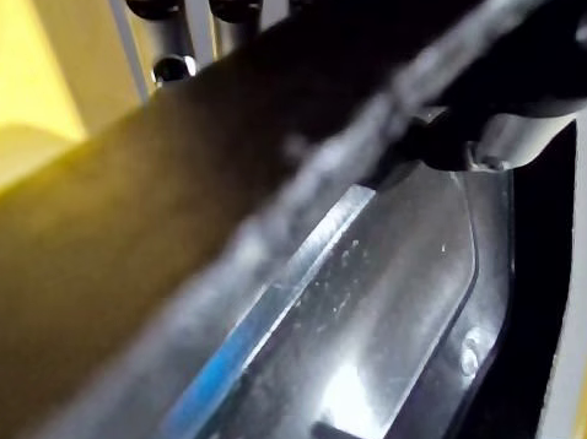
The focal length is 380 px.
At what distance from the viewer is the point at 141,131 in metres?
0.07

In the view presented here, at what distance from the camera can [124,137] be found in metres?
0.07

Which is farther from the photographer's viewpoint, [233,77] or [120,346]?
[233,77]

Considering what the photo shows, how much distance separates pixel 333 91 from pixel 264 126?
1.4 cm

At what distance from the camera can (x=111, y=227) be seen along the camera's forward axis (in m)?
0.07

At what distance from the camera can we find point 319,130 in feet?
0.22

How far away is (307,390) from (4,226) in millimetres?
118

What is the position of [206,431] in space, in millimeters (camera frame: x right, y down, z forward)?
(-27, 67, 120)

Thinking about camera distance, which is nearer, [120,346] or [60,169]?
[120,346]

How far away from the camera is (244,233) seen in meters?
0.05

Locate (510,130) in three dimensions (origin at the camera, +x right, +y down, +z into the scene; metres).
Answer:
(0.035, -0.015, 0.066)

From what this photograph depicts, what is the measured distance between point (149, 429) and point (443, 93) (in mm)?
82

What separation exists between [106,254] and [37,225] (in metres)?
0.01

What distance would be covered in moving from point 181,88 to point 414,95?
4.1cm

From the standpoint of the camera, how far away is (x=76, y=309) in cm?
6.5

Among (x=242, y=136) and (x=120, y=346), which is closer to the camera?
(x=120, y=346)

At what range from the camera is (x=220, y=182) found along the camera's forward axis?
0.08 metres

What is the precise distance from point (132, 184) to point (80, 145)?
0.47 inches

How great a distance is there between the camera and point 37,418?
38 mm

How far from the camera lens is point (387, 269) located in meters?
0.16

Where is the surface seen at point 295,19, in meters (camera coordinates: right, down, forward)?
(0.000, -0.038, 0.072)
